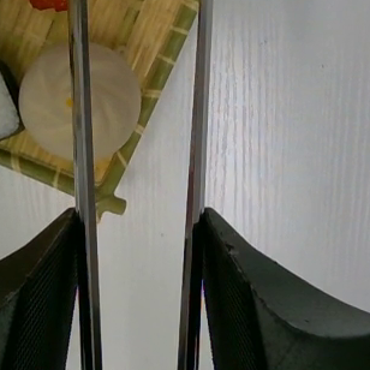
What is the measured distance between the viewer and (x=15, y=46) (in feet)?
0.77

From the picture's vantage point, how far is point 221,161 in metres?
0.27

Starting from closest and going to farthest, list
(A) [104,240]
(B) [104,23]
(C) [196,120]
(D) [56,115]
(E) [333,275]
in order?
(D) [56,115] < (B) [104,23] < (C) [196,120] < (A) [104,240] < (E) [333,275]

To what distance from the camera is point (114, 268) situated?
28.8 cm

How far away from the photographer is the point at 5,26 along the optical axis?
0.23 meters

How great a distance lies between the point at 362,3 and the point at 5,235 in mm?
240

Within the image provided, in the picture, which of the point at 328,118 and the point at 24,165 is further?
the point at 328,118

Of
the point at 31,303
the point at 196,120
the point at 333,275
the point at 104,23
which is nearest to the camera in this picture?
the point at 31,303

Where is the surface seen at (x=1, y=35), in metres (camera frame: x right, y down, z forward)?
(-0.095, -0.077, 0.232)

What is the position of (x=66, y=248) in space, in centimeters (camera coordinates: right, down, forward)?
(-2.8, 1.5, 11.0)

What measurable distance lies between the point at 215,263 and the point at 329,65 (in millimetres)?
190

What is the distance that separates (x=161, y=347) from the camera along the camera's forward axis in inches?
12.25

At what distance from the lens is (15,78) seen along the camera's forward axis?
0.24 m

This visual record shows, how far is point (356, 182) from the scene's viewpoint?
0.29 metres

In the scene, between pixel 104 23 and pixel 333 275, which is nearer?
pixel 104 23

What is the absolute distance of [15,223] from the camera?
271mm

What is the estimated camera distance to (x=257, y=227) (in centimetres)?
29.1

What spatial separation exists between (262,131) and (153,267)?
4.12 inches

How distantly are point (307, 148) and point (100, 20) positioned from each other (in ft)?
0.45

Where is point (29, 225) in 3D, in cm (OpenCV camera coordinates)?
(-9.1, 2.4, 27.3)

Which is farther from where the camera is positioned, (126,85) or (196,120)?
(196,120)

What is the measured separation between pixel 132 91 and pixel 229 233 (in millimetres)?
121

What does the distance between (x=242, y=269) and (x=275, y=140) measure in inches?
7.38
